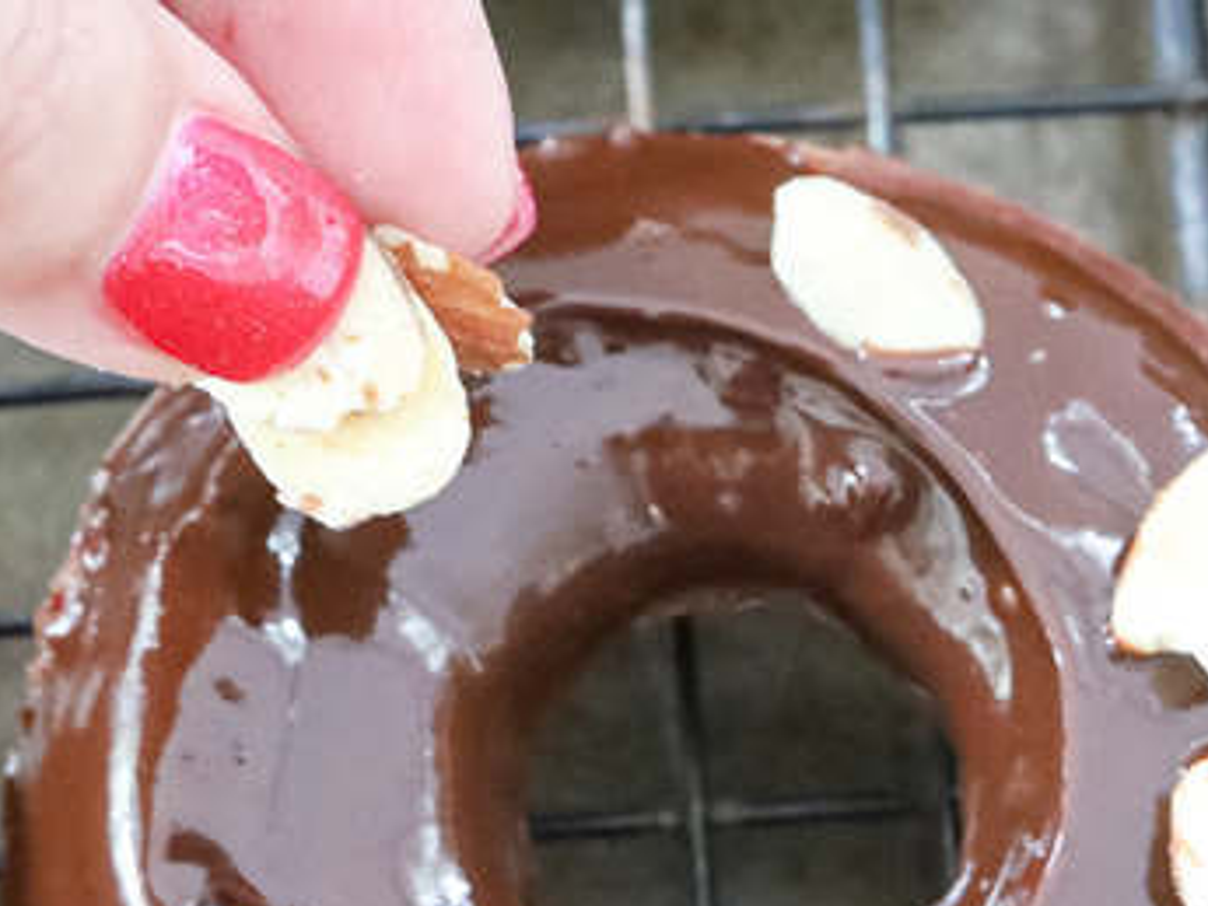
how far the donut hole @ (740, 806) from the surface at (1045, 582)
The distance is about 37 mm.

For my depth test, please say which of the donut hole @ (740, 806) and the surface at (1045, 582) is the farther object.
The donut hole @ (740, 806) lies farther out.

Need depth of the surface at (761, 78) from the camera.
About 218 mm.

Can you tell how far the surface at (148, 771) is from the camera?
It's 174 mm away.

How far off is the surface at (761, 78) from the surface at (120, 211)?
Around 84 mm, point to point.

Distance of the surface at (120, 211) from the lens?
Roughly 143 mm.

